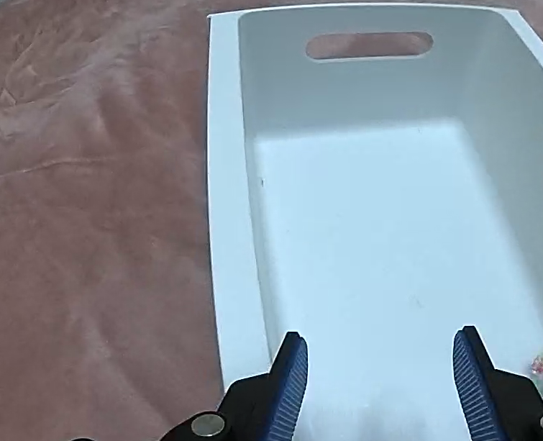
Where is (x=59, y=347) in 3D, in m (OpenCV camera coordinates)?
(-0.127, 0.070, 0.228)

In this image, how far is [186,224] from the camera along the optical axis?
0.859 ft

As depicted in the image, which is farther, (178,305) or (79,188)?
(79,188)

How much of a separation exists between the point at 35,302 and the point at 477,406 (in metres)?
0.251

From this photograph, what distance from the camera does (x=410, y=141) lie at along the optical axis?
11.59 inches

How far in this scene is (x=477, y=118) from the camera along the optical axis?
274mm

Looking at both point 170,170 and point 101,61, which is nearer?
point 170,170

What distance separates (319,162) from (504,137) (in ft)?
0.396

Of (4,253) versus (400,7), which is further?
(4,253)

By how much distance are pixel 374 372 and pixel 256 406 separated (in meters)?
0.136

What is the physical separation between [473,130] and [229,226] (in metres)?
0.214

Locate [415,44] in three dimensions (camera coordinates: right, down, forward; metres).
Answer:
(0.088, -0.114, 0.258)

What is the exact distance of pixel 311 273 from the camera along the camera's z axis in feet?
0.803

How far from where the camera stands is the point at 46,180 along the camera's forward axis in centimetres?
29.4

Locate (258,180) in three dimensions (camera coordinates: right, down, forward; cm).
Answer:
(-0.9, -2.5, 28.1)

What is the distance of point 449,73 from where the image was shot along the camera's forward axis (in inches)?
10.40

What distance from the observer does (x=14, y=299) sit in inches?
9.67

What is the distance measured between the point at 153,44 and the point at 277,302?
0.843ft

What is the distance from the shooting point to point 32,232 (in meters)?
0.271

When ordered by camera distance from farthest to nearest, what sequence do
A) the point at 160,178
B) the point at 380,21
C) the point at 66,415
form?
1. the point at 160,178
2. the point at 380,21
3. the point at 66,415

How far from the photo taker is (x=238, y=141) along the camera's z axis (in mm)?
166

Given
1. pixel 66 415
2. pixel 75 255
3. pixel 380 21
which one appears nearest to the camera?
pixel 66 415

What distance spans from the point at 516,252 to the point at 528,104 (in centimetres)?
9.1
